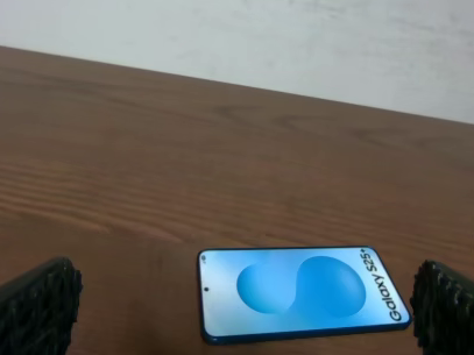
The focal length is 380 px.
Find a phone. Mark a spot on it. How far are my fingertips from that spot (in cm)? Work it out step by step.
Where the fingertips would meet: at (245, 279), depth ≈ 9.5 cm
Phone: at (282, 292), depth ≈ 28.5 cm
Forward = object depth - fingertip depth = 28.5 - 9.5 = 19.0 cm
Right of the fingertips ≈ 2.6 cm
Down from the fingertips ≈ 7.7 cm
Straight-line distance = √(forward² + right² + down²) = √(19.0² + 2.6² + 7.7²) = 20.7 cm
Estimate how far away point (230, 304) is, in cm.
26.9
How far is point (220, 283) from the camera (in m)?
0.282
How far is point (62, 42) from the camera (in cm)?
58.8
